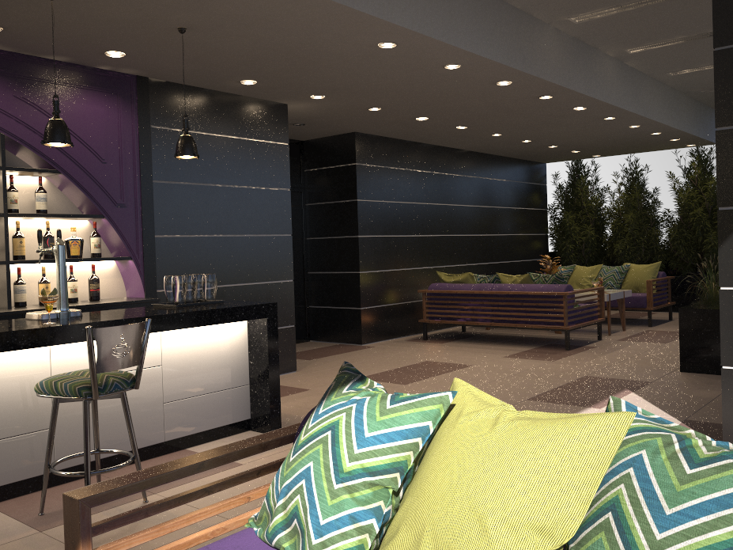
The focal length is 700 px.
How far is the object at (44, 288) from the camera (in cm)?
533.5
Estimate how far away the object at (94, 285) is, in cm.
566.1
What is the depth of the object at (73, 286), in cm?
553.1
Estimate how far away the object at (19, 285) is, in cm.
521.6
